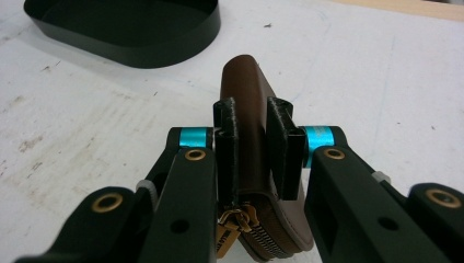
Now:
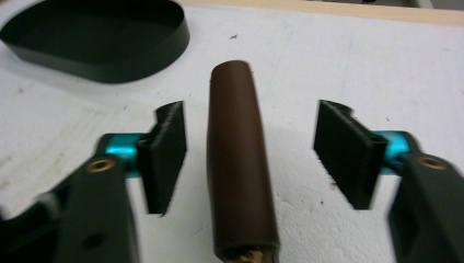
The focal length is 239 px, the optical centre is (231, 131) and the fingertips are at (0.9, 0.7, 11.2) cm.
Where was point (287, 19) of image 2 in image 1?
[324, 10]
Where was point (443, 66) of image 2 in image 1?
out of view
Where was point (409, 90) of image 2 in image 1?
[457, 97]
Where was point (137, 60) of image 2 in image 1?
[169, 46]
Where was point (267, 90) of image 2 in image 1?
[304, 86]
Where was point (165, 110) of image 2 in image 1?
[225, 104]
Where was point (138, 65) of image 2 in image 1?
[170, 50]
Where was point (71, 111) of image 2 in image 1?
[100, 94]
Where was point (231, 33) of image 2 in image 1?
[265, 21]
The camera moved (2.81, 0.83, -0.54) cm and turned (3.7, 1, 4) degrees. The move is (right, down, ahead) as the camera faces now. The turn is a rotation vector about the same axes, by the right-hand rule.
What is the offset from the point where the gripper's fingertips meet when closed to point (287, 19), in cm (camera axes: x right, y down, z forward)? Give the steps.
In image 1: (324, 10)
Lens distortion: small
Corrected for the turn = (324, 10) rotated by (-3.7, -1, -4) degrees = (309, 24)
Parallax in x = 309 − 287 = 22 px
Pixels from centre = 309 − 231 = 78 px
Depth = (focal length × move right − pixels from centre × move ahead) / parallax = (239 × 2.81 − 78 × (-0.54)) / 22 = (671.59 − (-42.12)) / 22 = 713.71 / 22 = 32.4 cm
Right of the camera ≈ 7.6 cm
Down from the camera ≈ -15.4 cm
From the fingertips = (right, down, depth) − fingertips = (7.6, -15.4, 32.4) − (0.9, 0.7, 11.2) = (6.7, -16.1, 21.2) cm
Between the fingers? no
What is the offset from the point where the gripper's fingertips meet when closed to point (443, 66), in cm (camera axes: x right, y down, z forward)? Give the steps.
In image 1: out of view, so can't triangulate
Depth ≈ 23.1 cm
Right of the camera ≈ 20.7 cm
Down from the camera ≈ -6.3 cm
From the fingertips = (right, down, depth) − fingertips = (20.7, -6.3, 23.1) − (0.9, 0.7, 11.2) = (19.8, -7.0, 11.9) cm
Between the fingers? no
